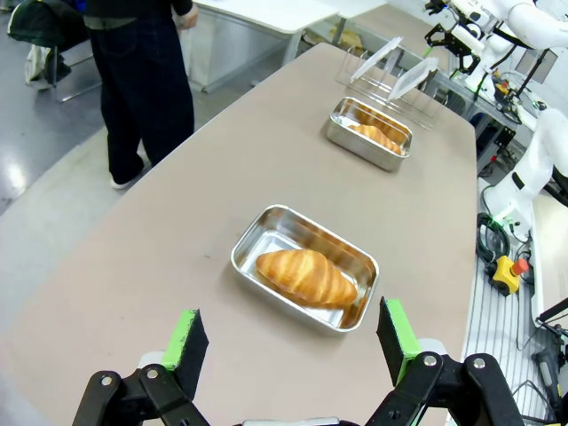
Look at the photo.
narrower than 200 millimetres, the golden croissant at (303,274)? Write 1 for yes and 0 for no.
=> 1
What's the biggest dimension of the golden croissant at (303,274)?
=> ~128 millimetres.
